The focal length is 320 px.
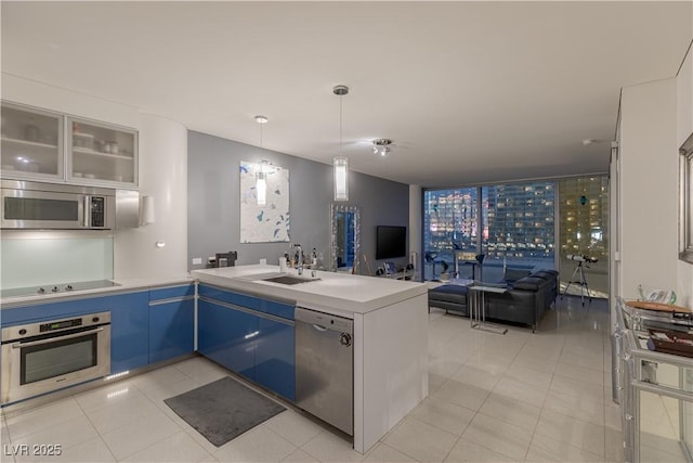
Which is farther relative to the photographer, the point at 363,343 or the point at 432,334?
the point at 432,334

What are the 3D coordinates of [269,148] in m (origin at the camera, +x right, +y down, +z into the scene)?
(-1.12, -1.21, 4.65)

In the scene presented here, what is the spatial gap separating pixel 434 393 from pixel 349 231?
3.73m

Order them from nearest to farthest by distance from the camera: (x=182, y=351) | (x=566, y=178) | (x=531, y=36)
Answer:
(x=531, y=36) < (x=182, y=351) < (x=566, y=178)

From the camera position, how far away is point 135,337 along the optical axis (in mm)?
3045

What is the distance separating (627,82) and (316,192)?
13.2 ft

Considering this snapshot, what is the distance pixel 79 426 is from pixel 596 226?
8.75 meters

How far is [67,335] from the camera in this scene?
2.67 m

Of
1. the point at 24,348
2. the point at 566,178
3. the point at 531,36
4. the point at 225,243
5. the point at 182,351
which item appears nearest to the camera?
the point at 531,36

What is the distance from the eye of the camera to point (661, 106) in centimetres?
258

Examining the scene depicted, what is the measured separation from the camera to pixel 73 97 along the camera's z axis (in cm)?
285

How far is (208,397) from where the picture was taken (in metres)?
2.75

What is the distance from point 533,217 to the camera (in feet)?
24.8

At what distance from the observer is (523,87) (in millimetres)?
2715

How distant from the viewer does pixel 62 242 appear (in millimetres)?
3059

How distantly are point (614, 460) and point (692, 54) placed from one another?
264 centimetres

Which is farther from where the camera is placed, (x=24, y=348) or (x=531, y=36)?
(x=24, y=348)

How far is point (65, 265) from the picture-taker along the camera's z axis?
10.1 feet

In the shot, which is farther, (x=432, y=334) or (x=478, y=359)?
(x=432, y=334)

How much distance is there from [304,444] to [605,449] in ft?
6.56

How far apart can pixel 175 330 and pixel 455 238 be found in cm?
698

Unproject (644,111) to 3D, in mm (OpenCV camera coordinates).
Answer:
(2443, -984, 2633)

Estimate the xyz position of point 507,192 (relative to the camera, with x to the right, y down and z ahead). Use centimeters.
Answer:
(394, -96, 789)
